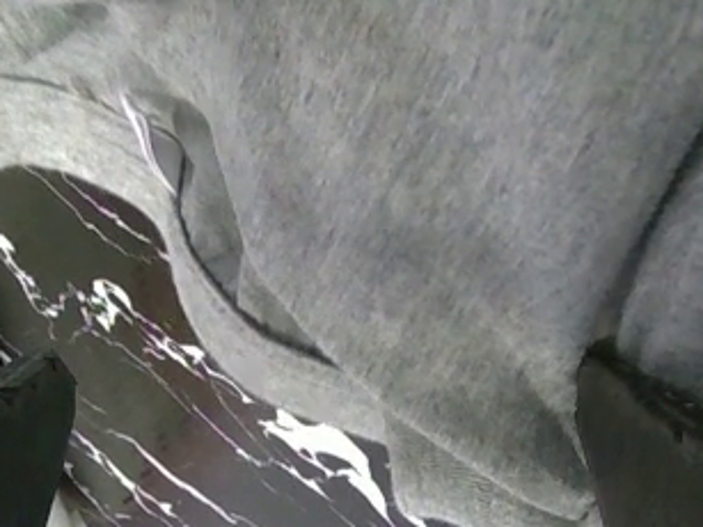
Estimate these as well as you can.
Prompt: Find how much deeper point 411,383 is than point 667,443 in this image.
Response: roughly 4.3 centimetres

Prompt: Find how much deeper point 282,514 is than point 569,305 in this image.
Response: roughly 15.0 centimetres

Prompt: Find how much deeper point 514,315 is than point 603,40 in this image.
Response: roughly 2.7 centimetres

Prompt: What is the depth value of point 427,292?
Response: roughly 14.6 centimetres

